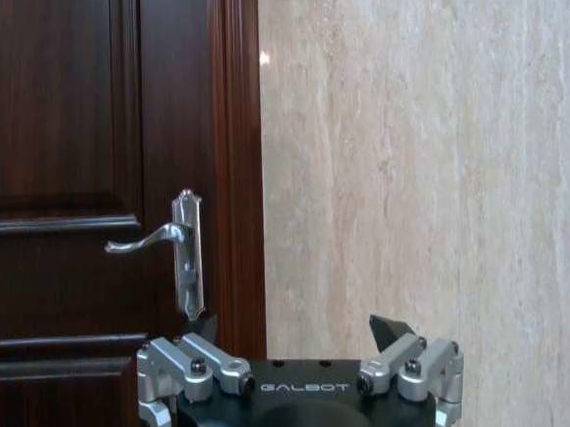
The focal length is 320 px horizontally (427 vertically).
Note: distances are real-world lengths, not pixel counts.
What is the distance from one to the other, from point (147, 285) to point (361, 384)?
43.3 centimetres

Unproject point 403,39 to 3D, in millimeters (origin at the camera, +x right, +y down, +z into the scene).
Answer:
(145, -160, 396)

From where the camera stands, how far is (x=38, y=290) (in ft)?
1.576

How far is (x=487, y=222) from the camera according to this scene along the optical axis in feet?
1.322

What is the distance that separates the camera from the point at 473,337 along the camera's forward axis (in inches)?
15.91

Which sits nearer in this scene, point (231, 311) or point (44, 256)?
point (231, 311)

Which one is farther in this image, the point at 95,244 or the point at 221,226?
the point at 95,244

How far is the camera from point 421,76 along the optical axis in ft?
1.305

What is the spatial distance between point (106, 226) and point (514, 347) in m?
0.578

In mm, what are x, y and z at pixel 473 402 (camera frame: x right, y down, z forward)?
(237, 180, 405)

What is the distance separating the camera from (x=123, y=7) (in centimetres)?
48.3

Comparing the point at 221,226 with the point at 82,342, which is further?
the point at 82,342

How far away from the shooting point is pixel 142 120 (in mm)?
483

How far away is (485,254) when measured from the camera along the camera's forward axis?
15.88 inches

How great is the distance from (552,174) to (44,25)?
2.394 feet

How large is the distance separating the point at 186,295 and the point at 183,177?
0.441 ft

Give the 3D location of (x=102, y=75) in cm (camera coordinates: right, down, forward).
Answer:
(-28.0, -15.9, 48.2)

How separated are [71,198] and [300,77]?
1.234 ft

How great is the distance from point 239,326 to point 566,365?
0.413 m

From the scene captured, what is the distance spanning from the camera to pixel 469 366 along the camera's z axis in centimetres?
40.5

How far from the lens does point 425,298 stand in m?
0.401
